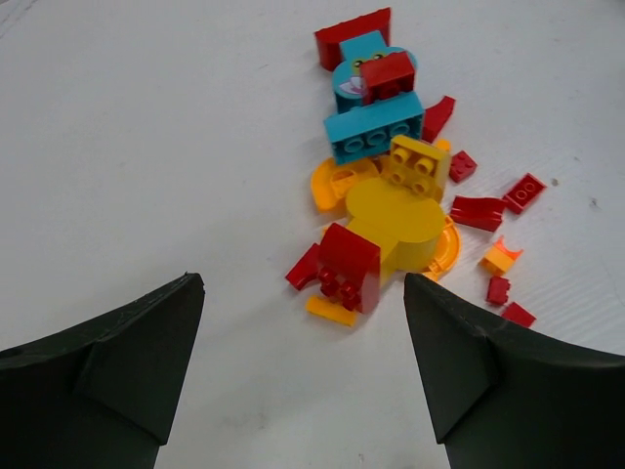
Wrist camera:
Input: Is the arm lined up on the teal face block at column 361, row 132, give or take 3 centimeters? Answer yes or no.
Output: no
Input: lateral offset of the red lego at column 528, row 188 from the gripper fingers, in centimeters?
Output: right 14.9 centimeters
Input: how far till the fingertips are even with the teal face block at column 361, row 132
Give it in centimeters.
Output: approx. 12.5 centimeters
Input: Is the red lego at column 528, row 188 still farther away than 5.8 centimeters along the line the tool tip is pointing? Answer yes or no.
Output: yes
